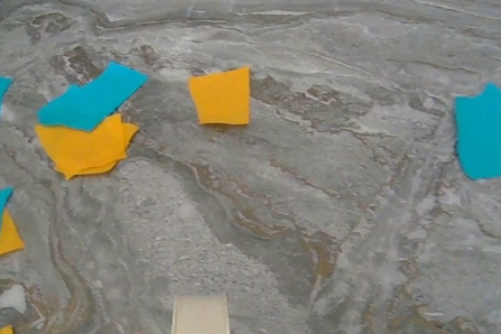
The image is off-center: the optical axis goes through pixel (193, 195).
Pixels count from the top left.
Input: where is the paper scraps relative to the camera? answer as x, y, z in cm, using x right, y down, z forward.
Output: (2.2, -8.0, 35.4)
